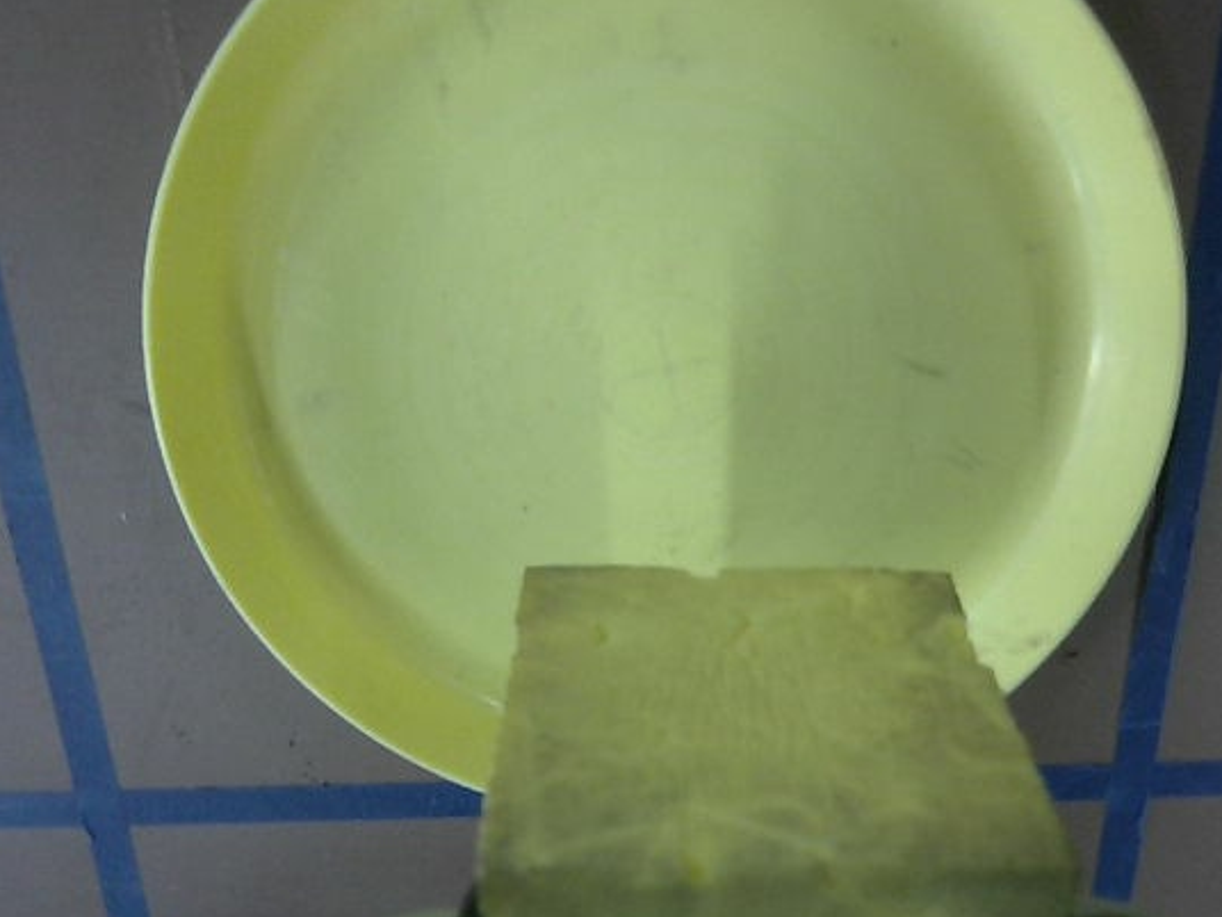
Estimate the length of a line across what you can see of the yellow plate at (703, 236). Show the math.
Actual size ≈ 18.5 cm
Edge pixels: (147, 345), (1182, 345)
Size in pixels = 1182 − 147 = 1035 px
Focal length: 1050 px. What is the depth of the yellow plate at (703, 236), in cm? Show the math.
Depth = focal length × actual size / size in pixels = 1050 × 18.5 / 1035 = 18.8 cm
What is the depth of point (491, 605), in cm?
22.1
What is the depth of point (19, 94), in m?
0.187
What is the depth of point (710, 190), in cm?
19.4
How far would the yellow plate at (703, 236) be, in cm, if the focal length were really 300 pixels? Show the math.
Depth = focal length × actual size / size in pixels = 300 × 18.5 / 1035 = 5.4 cm
